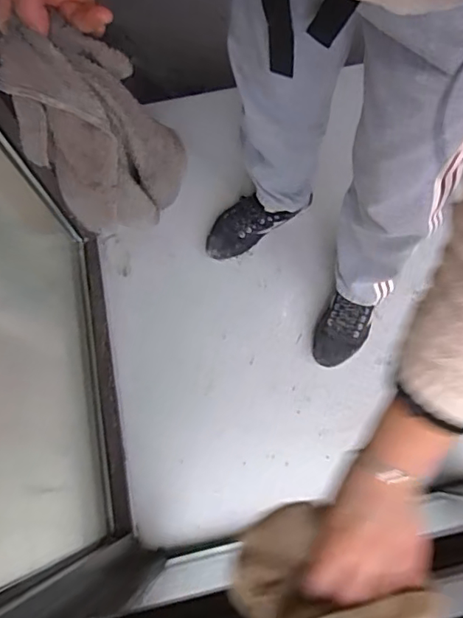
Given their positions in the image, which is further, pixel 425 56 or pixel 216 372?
pixel 216 372

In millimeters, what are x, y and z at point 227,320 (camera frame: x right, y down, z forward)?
(-8, 22, 1149)

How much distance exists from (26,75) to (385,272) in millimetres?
671

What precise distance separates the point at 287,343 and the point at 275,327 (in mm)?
40

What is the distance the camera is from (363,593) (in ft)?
1.424

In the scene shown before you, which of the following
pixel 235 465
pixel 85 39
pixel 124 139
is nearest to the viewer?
pixel 85 39

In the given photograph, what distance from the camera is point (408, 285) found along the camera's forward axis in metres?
1.149

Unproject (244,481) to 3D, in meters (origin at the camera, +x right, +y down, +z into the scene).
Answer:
(0.025, 0.318, 1.053)

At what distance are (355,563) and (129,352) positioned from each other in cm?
76.0

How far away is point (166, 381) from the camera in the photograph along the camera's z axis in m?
1.119

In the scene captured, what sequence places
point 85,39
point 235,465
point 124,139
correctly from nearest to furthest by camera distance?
point 85,39 < point 124,139 < point 235,465

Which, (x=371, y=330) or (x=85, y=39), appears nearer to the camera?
(x=85, y=39)

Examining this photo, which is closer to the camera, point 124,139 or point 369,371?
point 124,139

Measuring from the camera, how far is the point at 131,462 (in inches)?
42.27

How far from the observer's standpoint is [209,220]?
1216 millimetres

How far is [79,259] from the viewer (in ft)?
3.826

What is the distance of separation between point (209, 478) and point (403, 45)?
82.0 centimetres

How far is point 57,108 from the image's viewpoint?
0.420 meters

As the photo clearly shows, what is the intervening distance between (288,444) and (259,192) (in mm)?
493

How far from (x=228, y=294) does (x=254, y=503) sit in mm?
407

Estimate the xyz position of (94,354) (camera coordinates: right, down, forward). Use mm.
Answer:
(-276, 89, 1123)

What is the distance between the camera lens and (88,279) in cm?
115.9

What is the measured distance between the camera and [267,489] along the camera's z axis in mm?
1052
